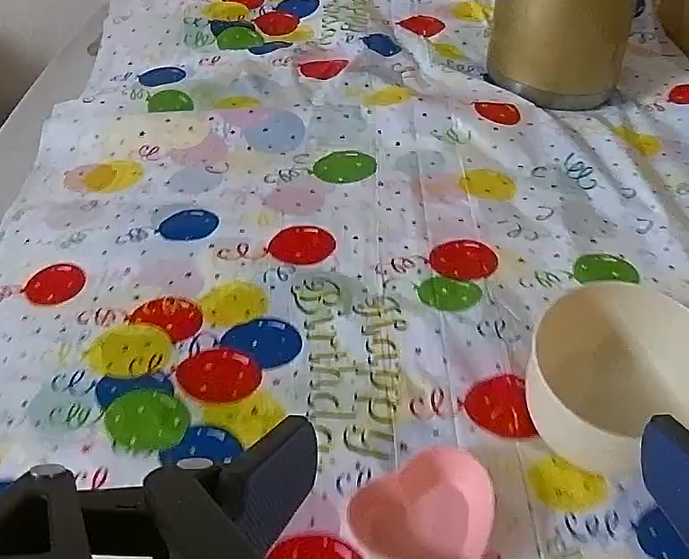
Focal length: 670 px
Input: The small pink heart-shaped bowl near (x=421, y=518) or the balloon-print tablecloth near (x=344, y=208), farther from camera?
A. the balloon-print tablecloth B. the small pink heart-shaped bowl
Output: A
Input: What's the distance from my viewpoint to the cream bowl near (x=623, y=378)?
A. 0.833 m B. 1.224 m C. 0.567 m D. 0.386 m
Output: D
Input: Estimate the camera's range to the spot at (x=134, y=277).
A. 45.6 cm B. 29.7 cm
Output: A
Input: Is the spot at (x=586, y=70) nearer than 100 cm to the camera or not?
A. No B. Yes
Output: B
